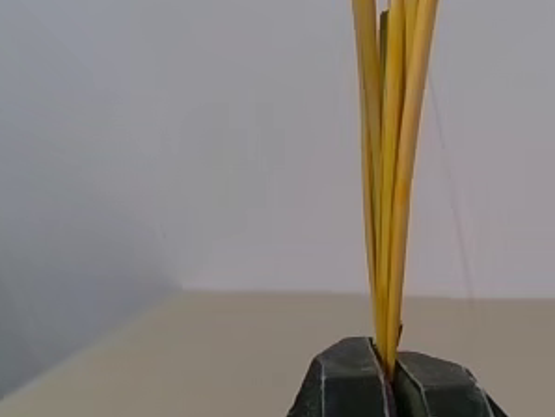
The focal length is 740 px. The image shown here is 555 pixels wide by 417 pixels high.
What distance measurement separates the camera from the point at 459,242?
2.205 feet

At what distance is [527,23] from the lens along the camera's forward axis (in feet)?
1.891

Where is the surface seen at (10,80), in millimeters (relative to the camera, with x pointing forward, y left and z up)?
(954, 329, 155)

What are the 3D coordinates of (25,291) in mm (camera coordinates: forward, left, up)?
(1100, 370, -124)

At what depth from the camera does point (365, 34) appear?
0.282 feet

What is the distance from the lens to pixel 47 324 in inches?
43.18

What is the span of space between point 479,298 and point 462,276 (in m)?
0.026

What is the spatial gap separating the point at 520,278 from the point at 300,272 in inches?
9.66

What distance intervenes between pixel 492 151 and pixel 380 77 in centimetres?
56.9

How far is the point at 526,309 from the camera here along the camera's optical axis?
625 millimetres

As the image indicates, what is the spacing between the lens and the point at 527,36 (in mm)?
579

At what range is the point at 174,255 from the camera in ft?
2.955

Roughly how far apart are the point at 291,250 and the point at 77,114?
31.9cm

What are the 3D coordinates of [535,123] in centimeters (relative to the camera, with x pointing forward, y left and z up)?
(59.7, -21.0, 6.9)

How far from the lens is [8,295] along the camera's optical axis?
112.7 cm

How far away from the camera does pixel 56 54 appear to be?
894mm
